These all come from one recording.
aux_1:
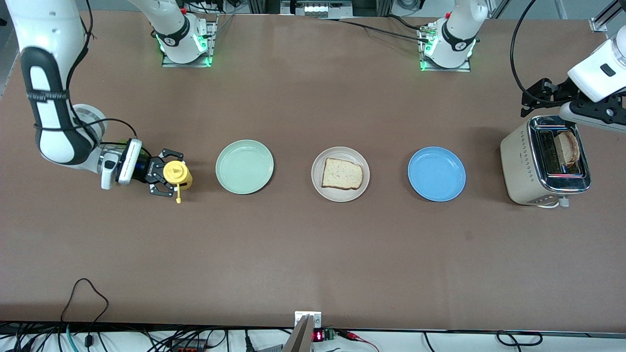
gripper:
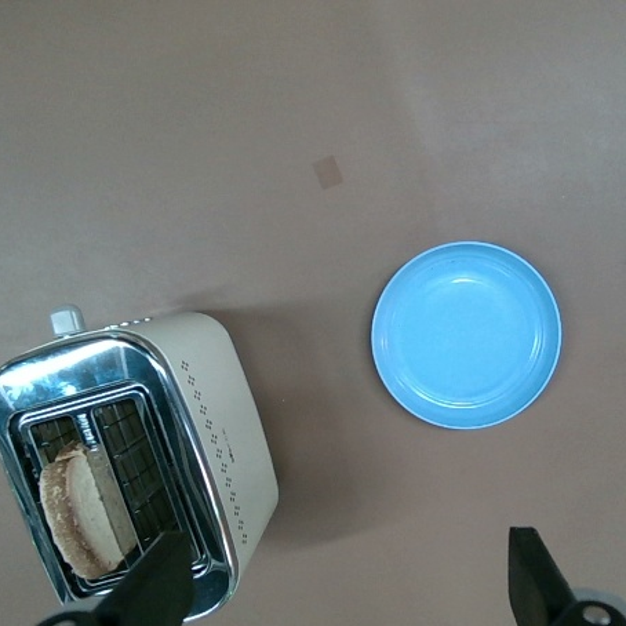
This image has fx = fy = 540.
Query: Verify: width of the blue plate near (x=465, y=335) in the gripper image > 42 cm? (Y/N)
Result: N
